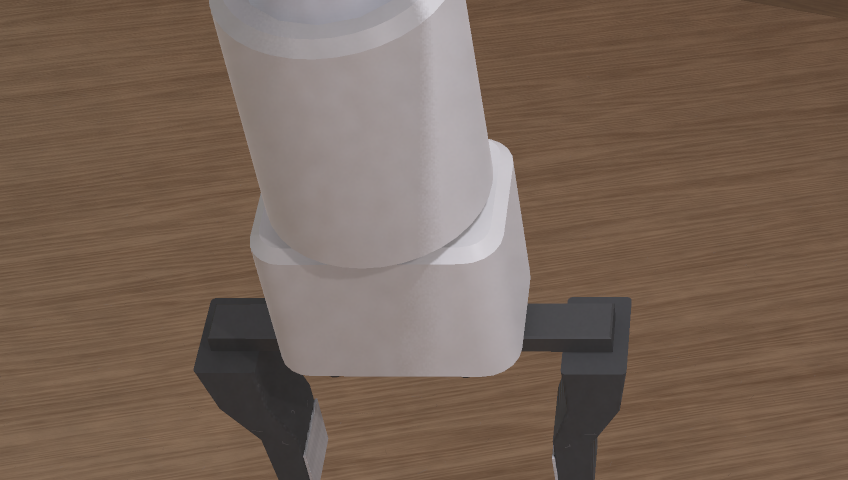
Determine whether the surface at (655, 449) is positioned farther from the camera than the surface at (822, 220). (Y/N)
N
Taking depth into account, what's the distance between the surface at (822, 220) and the surface at (568, 450) in feet?
approx. 7.7 ft
camera to the surface at (411, 383) longer than camera to the surface at (568, 450)? (Y/N)
Y
How far is the surface at (482, 79) from me, looking through this camera in feet?
approx. 10.8 ft
Estimate the true distance between the surface at (653, 17) and the surface at (411, 383). I need it in feet.
approx. 4.0 ft
Are the camera and the surface at (653, 17) separated by more than 7 ft? (Y/N)
Y
What's the depth to the surface at (790, 62) in feet?
approx. 10.9 ft
